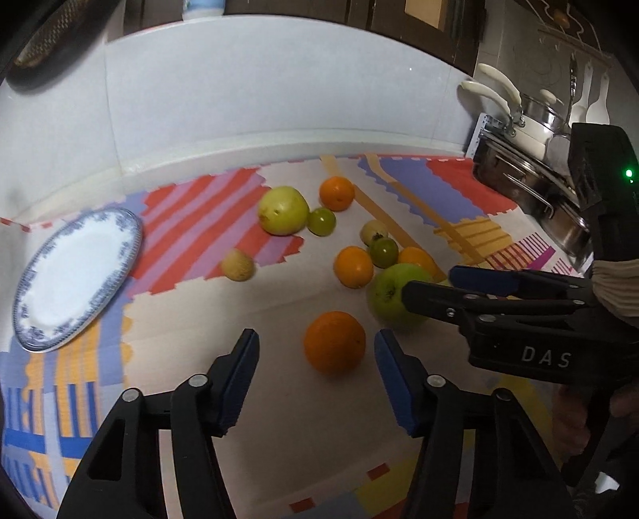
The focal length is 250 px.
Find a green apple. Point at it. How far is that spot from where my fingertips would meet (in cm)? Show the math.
Where the fingertips would meet: at (316, 335), depth ≈ 13.1 cm
Green apple: at (282, 208), depth ≈ 21.8 cm
Forward = object depth - fingertip depth = 21.8 - 13.1 = 8.7 cm
Right of the fingertips ≈ -3.1 cm
Down from the fingertips ≈ -9.2 cm
Distance = sqrt(forward^2 + right^2 + down^2) = sqrt(8.7^2 + (-3.1)^2 + (-9.2)^2) = 13.0 cm
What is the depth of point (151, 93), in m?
0.197
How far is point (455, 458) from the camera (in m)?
0.040
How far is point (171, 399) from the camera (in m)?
0.061
